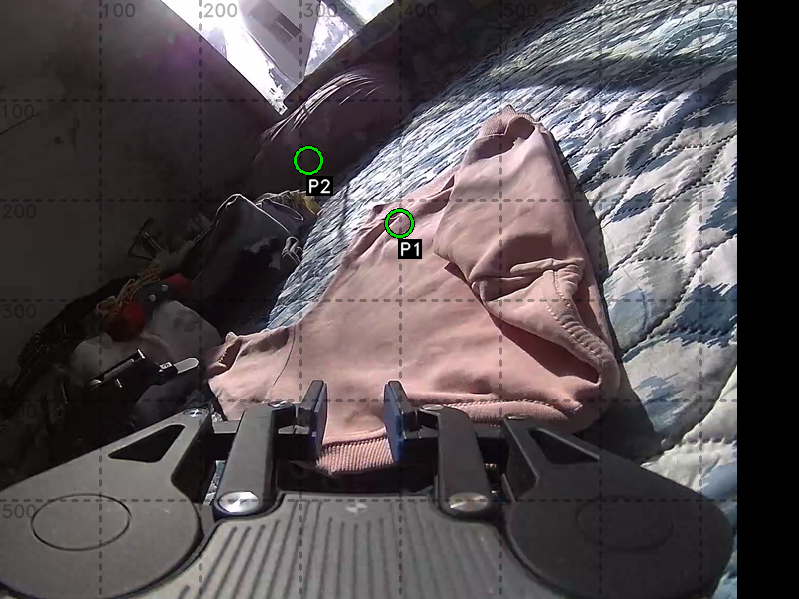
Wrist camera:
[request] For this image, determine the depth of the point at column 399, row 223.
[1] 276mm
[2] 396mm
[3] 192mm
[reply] [2]
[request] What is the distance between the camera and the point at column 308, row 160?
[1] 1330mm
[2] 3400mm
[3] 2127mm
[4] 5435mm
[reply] [1]
